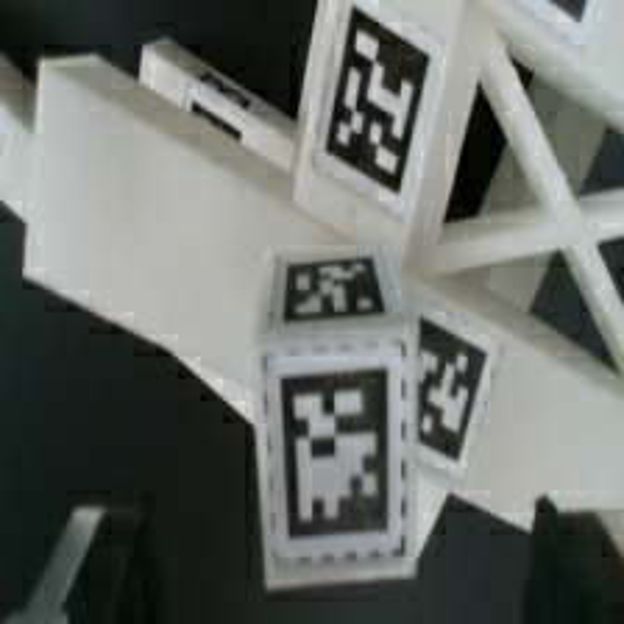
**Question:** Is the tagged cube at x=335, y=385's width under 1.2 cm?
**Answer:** No.

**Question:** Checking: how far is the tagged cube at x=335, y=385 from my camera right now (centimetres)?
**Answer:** 8.0 cm.

